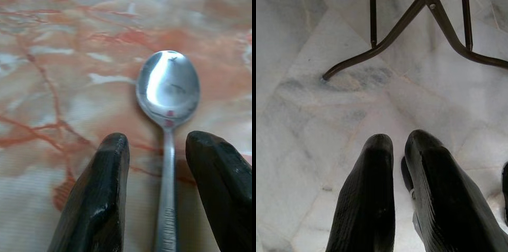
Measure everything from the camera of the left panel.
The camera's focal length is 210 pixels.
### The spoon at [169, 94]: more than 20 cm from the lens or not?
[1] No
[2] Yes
[1]

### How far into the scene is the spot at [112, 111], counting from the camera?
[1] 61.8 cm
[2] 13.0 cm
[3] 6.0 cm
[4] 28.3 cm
[2]

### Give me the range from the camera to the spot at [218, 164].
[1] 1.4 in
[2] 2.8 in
[2]

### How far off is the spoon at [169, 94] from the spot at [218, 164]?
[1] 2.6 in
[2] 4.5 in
[1]

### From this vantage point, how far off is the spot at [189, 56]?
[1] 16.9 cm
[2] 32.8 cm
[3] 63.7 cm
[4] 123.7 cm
[1]

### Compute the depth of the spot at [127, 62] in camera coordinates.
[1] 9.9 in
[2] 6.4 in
[2]

